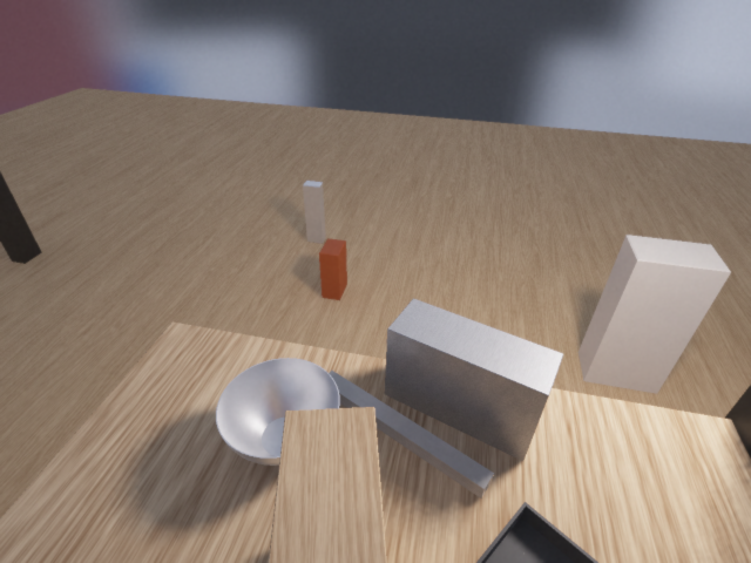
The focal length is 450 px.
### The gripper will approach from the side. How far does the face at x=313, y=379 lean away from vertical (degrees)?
24°

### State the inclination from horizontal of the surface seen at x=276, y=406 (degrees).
46°

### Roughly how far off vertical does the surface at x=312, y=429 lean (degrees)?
90°

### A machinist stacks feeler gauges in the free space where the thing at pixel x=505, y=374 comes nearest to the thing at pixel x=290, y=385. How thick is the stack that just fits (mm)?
83 mm

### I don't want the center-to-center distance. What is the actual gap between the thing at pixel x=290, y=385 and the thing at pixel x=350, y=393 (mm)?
32 mm

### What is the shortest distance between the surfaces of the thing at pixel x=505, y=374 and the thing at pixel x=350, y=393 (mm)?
28 mm

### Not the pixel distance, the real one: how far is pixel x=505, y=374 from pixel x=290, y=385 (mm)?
311 mm

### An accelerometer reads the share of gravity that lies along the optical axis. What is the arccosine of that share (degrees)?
53°

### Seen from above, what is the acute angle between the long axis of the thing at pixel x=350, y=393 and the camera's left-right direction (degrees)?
38°

